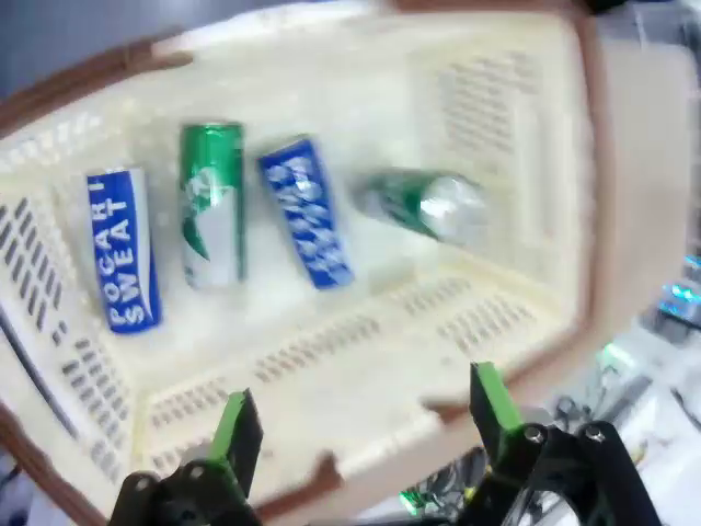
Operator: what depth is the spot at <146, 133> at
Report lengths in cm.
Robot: ~29.7 cm
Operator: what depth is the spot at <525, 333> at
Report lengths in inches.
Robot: ~12.0 in
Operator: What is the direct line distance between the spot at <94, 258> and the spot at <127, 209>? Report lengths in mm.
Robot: ~54 mm
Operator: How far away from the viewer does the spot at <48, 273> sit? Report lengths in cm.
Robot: ~25.4 cm
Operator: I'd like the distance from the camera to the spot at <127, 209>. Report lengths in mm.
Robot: ~286 mm
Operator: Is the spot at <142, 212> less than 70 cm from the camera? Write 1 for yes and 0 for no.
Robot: 1
